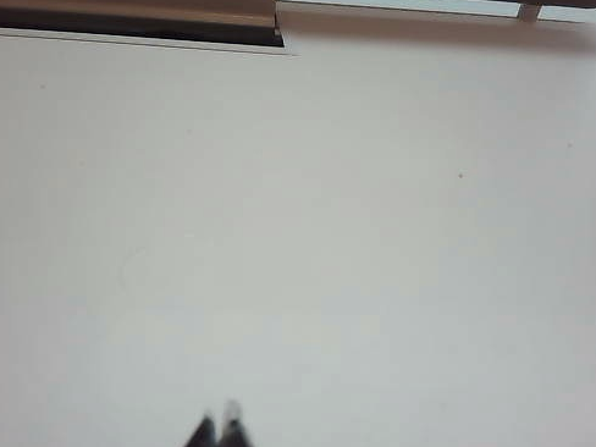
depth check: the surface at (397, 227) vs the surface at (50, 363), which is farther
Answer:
The surface at (397, 227).
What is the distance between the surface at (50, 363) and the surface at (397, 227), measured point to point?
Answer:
0.204 m.
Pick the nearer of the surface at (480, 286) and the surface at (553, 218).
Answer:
The surface at (480, 286).
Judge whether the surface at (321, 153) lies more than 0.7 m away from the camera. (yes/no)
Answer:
No.
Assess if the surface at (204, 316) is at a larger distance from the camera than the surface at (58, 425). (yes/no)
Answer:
Yes.
